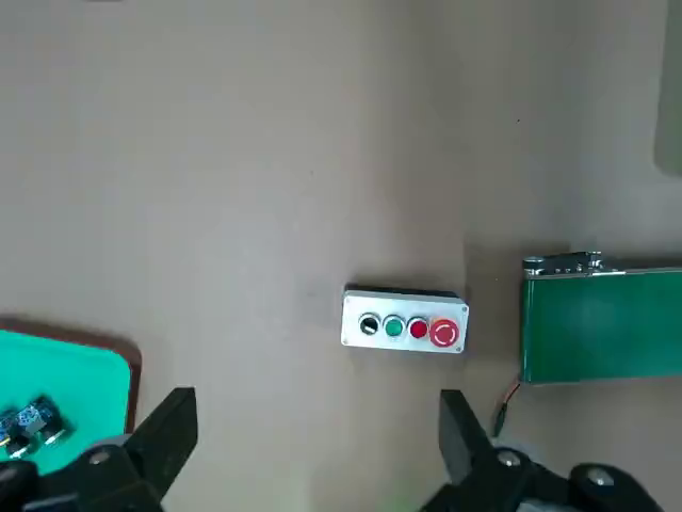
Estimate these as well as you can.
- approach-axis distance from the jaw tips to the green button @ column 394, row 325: 39.1 cm
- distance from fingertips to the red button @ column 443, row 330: 41.6 cm
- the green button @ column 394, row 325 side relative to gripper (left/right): right
